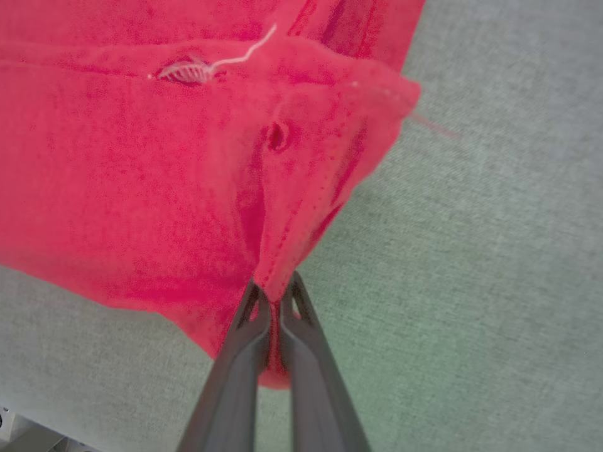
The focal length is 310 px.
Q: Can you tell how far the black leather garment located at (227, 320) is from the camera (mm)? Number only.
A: black leather garment not found
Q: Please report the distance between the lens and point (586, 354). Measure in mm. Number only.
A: 127
